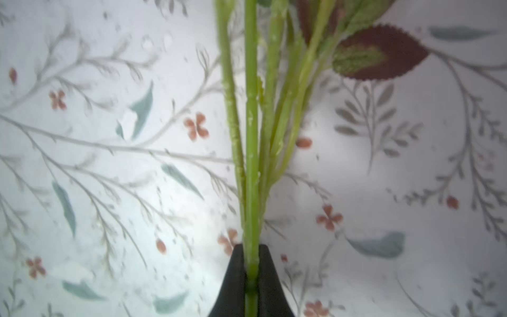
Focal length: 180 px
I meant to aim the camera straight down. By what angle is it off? Roughly 8°.
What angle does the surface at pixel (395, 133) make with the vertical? Roughly 90°.
